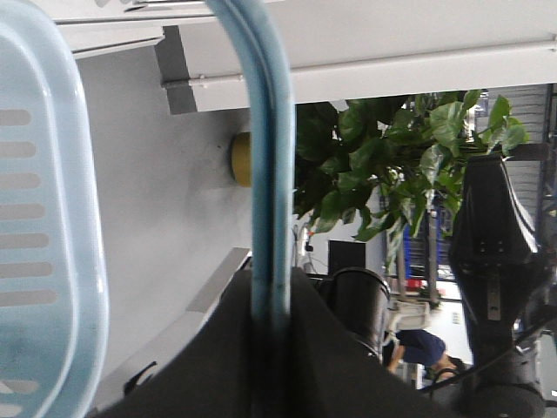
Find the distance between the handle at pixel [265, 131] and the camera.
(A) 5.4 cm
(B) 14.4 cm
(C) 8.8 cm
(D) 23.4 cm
C
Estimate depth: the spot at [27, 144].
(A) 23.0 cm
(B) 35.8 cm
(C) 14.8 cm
A
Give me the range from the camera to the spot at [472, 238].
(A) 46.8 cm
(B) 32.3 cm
B
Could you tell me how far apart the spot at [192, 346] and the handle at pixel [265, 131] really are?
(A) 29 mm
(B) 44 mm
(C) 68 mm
B
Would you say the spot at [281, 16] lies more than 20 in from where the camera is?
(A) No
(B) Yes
B
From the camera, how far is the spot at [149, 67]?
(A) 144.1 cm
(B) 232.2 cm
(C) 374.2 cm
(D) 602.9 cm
A
